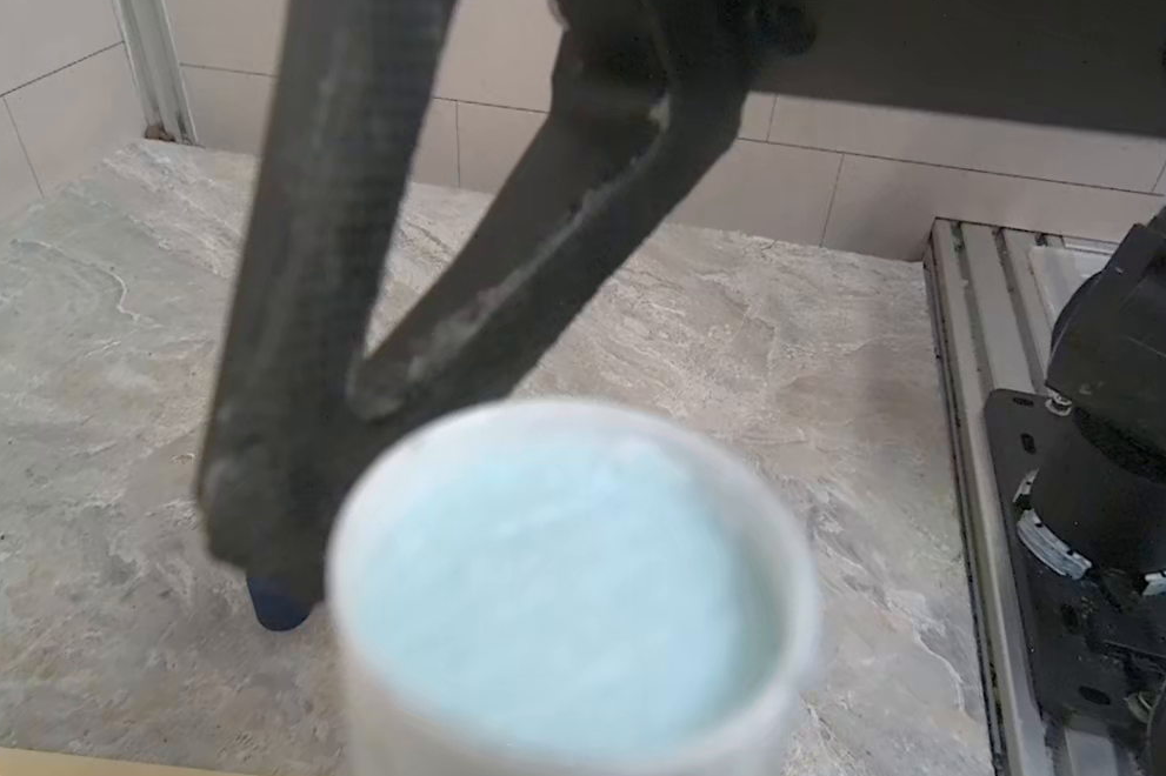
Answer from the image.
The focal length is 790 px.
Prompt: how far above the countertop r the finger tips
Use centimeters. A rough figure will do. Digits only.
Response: 21

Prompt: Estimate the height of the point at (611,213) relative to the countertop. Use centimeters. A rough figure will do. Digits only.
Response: 27

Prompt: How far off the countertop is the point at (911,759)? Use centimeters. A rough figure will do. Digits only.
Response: 0

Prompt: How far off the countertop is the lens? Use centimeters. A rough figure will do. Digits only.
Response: 31

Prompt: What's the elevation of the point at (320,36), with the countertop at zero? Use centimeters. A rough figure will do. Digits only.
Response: 29

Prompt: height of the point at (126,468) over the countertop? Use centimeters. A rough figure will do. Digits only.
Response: 0

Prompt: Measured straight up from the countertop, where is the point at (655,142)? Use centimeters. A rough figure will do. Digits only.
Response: 27

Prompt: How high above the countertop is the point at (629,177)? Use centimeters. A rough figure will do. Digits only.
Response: 27

